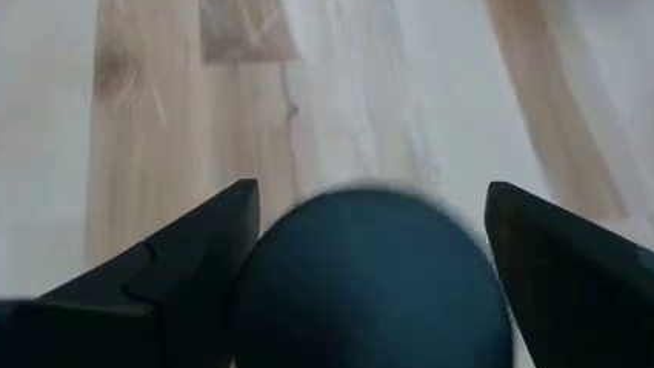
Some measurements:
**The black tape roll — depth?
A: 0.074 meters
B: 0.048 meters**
A: 0.074 meters

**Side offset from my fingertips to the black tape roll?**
left: 0.004 meters

